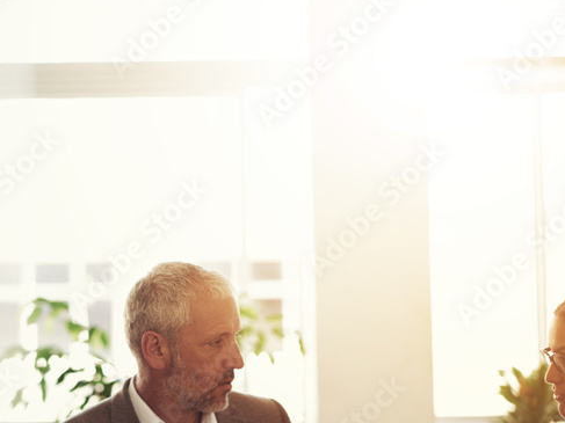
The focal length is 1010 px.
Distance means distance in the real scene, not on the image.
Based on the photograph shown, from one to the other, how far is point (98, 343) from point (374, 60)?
1441 mm

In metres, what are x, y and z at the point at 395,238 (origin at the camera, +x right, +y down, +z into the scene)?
(0.38, 0.09, 3.41)

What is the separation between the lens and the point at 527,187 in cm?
391

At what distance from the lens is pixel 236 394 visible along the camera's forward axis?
2.31 metres

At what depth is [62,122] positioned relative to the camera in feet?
13.2

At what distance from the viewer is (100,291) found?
3935 millimetres

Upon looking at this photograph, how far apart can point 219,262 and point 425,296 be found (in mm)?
933

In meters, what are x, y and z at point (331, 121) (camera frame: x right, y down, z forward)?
(0.16, -0.31, 3.48)

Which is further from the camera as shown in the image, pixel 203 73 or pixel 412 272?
pixel 203 73

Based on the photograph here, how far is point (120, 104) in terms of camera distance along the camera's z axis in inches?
160

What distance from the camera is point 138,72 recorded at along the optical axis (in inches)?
160

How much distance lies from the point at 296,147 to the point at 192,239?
542 millimetres

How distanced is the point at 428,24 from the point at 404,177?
701 millimetres

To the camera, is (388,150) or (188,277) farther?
(388,150)

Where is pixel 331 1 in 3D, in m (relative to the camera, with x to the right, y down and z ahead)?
(0.17, -0.72, 3.55)

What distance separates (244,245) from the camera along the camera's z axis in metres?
3.97

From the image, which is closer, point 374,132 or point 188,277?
point 188,277

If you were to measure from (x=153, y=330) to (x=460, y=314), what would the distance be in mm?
1852

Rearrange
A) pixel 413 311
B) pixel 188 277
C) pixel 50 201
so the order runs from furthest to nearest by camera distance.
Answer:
1. pixel 50 201
2. pixel 413 311
3. pixel 188 277

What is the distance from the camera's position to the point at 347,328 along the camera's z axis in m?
3.38

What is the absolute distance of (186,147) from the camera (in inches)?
159

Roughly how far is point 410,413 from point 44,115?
73.2 inches

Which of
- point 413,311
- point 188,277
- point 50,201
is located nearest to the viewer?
point 188,277
